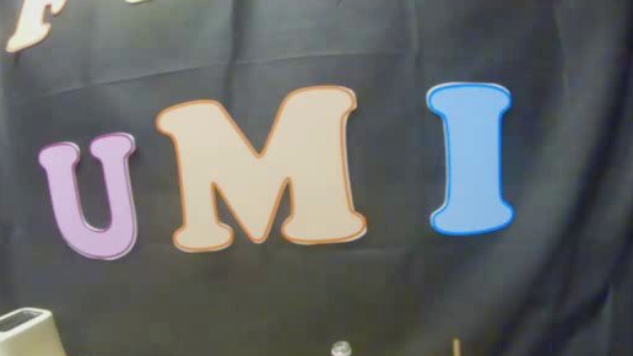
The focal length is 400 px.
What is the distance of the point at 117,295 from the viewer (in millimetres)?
747

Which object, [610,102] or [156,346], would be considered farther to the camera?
[156,346]

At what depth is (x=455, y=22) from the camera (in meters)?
0.657

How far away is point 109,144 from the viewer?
718mm

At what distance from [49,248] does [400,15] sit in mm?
945

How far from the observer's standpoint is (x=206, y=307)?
2.400ft

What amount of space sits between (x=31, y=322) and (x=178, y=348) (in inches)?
14.54

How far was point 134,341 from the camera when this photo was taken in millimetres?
752

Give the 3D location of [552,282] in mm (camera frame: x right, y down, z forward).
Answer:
(474, 217, 653)

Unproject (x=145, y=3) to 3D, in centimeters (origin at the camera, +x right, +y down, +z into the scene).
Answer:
(-35.3, -44.0, 71.4)

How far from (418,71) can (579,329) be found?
2.236ft

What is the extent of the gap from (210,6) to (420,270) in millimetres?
706

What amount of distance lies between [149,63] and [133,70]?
1.55 inches

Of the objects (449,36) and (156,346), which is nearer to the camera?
(449,36)

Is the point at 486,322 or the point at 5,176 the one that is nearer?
the point at 486,322

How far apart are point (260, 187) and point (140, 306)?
40.3 centimetres

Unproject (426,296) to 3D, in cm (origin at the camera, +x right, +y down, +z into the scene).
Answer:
(21.1, 24.7, 68.9)

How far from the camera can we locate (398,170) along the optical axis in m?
0.682

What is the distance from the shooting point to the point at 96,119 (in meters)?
0.730

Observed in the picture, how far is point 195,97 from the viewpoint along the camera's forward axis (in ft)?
2.336

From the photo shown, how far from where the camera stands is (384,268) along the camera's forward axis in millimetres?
694
